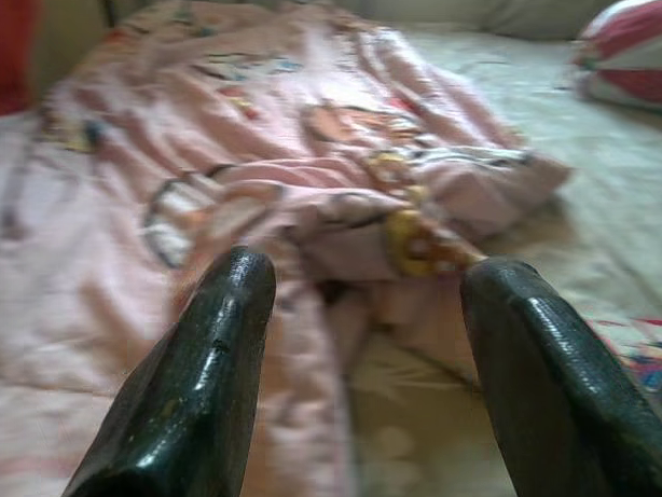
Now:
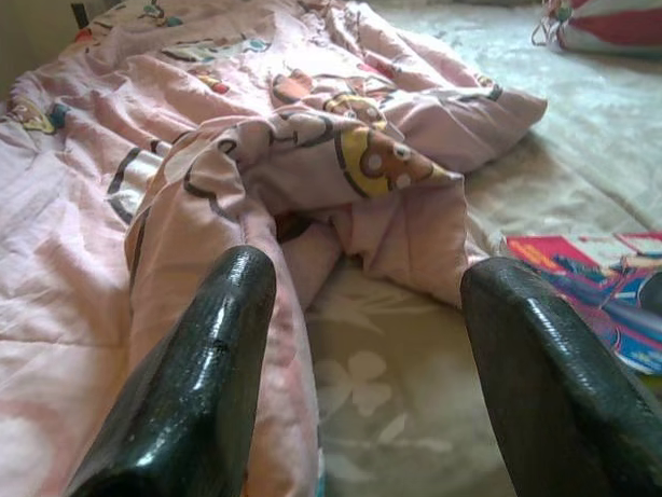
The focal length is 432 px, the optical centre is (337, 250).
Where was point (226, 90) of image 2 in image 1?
[258, 116]
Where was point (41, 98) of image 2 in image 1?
[75, 113]
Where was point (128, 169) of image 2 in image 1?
[162, 202]
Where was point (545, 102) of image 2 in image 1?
[570, 169]
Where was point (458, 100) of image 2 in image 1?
[491, 164]
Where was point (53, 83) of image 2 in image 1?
[86, 96]
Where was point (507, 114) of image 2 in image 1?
[534, 180]
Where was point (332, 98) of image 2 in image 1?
[371, 155]
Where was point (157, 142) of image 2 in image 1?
[192, 174]
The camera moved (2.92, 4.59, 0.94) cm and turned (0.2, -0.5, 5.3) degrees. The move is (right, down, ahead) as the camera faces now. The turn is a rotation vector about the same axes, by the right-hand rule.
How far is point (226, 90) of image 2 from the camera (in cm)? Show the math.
Same point in image 1: (258, 116)
Lens distortion: small
With the camera's turn undone = (258, 116) rotated by (-0.2, 0.5, -5.3) degrees = (250, 126)
Parallax in y = 126 − 90 = 36 px
Pixels from centre = 126 − 250 = -124 px
Depth = (focal length × move down − pixels from centre × move ahead) / parallax = (432 × 4.59 − (-124) × 0.94) / 36 = (1982.88 − (-116.56)) / 36 = 2099.44 / 36 = 58.3 cm
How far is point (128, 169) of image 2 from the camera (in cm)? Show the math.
Same point in image 1: (162, 202)
Lens distortion: small
With the camera's turn undone = (162, 202) rotated by (-0.2, 0.5, -5.3) degrees = (163, 220)
Parallax in y = 220 − 169 = 51 px
Pixels from centre = 220 − 250 = -30 px
Depth = (focal length × move down − pixels from centre × move ahead) / parallax = (432 × 4.59 − (-30) × 0.94) / 51 = (1982.88 − (-28.2)) / 51 = 2011.08 / 51 = 39.4 cm
